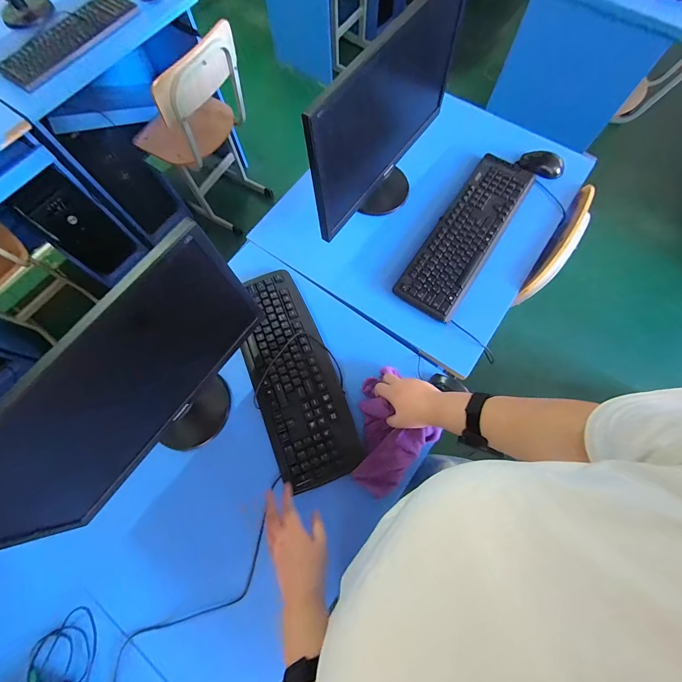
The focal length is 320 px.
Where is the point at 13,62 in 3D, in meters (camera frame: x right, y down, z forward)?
(-0.976, -0.829, 0.955)

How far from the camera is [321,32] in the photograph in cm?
189.0

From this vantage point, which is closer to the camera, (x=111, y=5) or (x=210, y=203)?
(x=111, y=5)

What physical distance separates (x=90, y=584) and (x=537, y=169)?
1312 millimetres

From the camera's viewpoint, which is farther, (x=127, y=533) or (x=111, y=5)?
(x=111, y=5)

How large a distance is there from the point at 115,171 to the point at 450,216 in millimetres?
1399

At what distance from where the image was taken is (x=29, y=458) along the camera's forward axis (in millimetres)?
465

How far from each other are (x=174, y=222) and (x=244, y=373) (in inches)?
50.79

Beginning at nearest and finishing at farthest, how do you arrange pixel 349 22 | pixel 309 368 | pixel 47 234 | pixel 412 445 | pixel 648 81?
pixel 412 445 → pixel 309 368 → pixel 47 234 → pixel 648 81 → pixel 349 22

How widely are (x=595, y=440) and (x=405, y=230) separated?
0.615 m

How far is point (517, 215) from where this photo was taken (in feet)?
2.585

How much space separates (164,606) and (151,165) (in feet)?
5.276

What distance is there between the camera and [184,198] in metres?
1.553

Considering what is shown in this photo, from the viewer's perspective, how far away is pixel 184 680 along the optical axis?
0.519 metres

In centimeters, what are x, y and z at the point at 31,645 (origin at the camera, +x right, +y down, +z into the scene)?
(-51.5, 50.6, 53.3)

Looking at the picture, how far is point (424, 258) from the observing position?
725 millimetres

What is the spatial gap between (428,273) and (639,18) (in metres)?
1.384

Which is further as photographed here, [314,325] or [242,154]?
[242,154]

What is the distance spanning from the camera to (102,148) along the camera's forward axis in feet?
4.193

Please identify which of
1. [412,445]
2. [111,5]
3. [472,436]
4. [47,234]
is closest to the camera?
[472,436]

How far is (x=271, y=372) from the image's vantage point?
25.23 inches

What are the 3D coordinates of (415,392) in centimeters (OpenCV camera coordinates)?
(12.9, 9.0, 55.4)

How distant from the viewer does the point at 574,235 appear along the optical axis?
766mm
